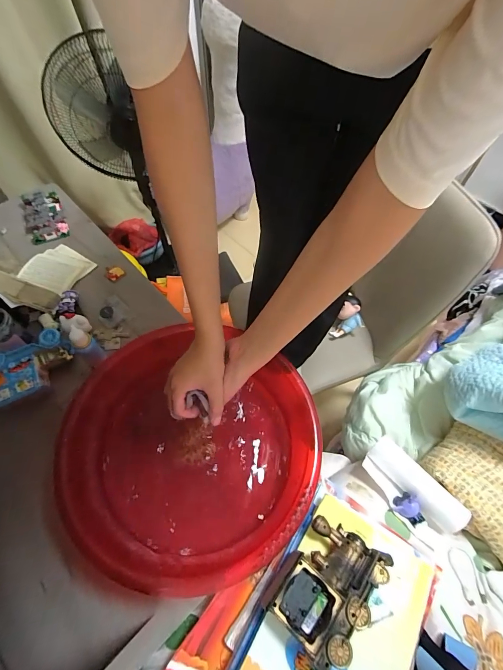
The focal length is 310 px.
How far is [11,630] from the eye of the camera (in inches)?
15.33

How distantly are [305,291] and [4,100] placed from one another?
1.44 meters

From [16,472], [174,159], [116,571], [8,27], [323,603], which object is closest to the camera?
[174,159]

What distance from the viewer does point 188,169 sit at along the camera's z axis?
11.76 inches

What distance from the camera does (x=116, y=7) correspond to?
0.21 meters

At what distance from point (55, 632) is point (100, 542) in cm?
16.4

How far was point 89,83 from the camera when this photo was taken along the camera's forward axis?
2.554ft

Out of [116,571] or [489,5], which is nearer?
[489,5]

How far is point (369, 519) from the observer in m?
0.53

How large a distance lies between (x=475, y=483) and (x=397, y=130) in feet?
1.94

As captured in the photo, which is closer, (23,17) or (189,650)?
(189,650)

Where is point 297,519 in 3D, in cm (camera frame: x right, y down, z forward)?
(5.5, 22.4, 37.6)

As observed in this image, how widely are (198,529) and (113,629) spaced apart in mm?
156

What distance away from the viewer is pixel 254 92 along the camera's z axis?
1.518 ft

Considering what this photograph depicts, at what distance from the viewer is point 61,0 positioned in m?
1.03

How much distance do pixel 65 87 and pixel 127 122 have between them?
0.15 meters

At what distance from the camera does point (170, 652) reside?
1.424 ft

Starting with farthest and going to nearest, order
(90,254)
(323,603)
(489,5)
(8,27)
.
(8,27)
(90,254)
(323,603)
(489,5)

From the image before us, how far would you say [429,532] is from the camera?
1.792ft

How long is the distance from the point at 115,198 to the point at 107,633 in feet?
5.37

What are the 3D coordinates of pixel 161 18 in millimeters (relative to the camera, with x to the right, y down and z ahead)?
(-64, -224, 221)

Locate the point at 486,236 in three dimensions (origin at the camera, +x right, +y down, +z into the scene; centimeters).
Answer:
(49.2, -20.6, 66.1)

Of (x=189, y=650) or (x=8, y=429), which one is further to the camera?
(x=8, y=429)
